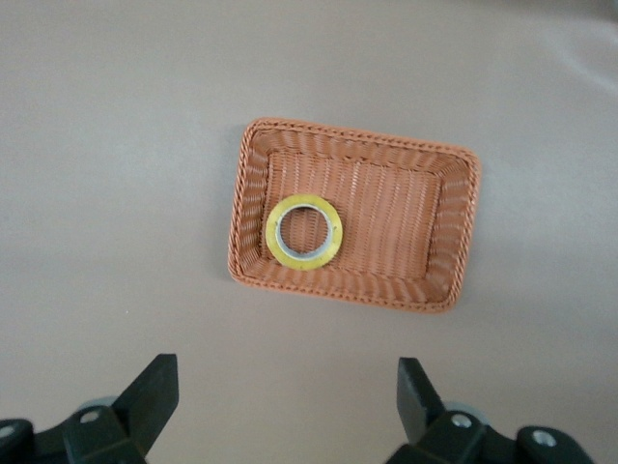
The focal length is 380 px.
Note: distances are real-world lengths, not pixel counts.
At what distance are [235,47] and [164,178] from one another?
23.2 cm

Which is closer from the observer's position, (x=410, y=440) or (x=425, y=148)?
(x=410, y=440)

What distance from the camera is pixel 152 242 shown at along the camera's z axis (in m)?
0.605

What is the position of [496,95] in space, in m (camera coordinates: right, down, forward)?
(0.289, -0.221, 0.582)

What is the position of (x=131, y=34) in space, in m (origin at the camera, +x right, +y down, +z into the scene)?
(-0.280, -0.314, 0.577)

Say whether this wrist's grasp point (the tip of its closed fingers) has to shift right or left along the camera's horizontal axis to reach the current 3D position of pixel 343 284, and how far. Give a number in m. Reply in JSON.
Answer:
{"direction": "right", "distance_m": 0.058}

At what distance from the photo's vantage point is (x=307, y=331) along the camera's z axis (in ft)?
2.025

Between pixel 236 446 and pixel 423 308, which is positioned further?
pixel 236 446

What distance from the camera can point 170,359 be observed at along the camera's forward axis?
14.3 centimetres

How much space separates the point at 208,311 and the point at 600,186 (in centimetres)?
66.6

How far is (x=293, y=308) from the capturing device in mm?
615

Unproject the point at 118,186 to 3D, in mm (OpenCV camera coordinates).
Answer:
(-311, -80, 597)

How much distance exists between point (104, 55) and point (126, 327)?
43.5 centimetres

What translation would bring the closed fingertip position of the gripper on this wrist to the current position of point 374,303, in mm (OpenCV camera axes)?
(102, 36, 387)

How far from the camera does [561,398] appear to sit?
62.2 centimetres

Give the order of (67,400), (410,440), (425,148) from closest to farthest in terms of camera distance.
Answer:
(410,440) → (425,148) → (67,400)

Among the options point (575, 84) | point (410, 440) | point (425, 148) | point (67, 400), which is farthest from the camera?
point (67, 400)

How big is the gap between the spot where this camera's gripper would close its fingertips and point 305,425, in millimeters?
531

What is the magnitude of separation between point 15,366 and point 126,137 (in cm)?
42.6

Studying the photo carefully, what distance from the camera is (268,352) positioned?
620mm

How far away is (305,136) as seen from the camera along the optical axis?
1.776 ft

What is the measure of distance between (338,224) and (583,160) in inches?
16.10

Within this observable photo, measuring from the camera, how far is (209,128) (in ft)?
1.933

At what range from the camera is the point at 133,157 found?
0.593 metres

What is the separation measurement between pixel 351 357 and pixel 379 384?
0.066m

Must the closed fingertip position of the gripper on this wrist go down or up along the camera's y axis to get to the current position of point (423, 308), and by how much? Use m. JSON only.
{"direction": "down", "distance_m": 0.044}

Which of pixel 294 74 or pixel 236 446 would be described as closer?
pixel 294 74
